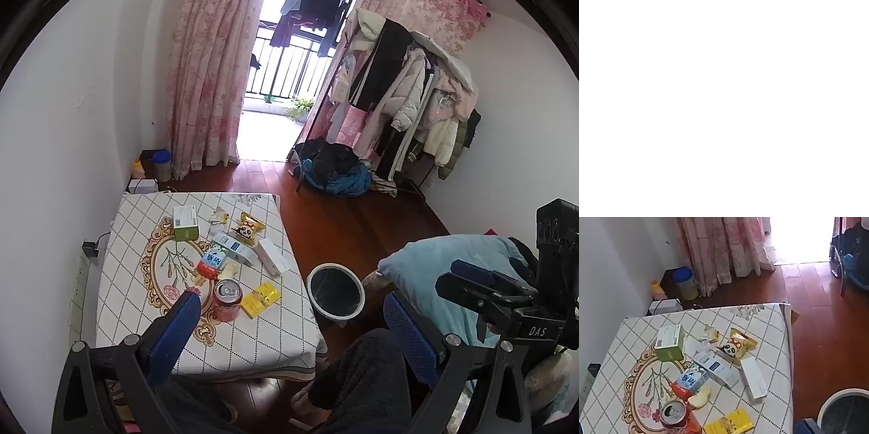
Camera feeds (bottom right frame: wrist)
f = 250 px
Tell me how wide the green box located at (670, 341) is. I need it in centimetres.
7.8 cm

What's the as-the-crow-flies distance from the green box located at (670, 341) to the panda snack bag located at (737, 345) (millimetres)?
180 mm

